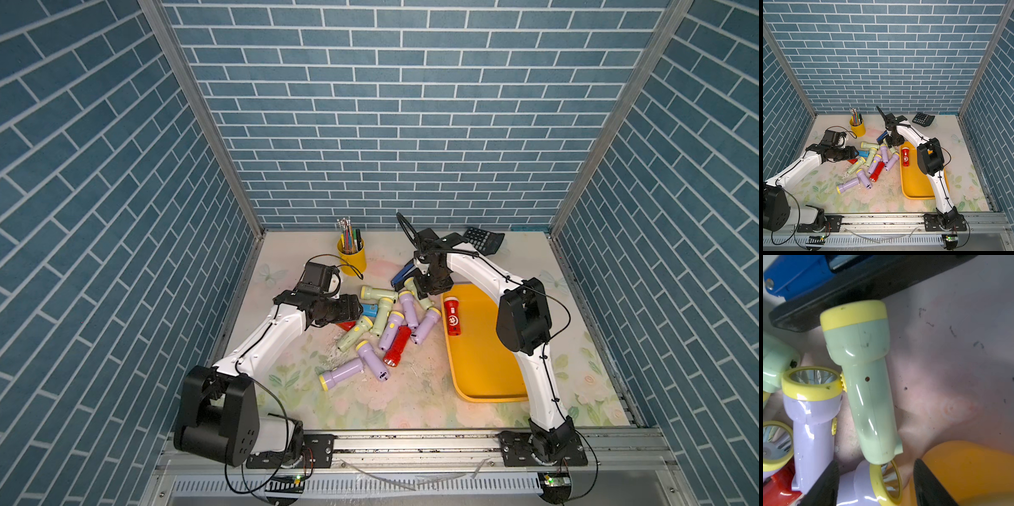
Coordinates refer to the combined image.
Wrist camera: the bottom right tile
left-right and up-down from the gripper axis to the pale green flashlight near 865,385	left: 0.5 cm and up: 4.3 cm
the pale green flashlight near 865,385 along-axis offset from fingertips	2.4 cm
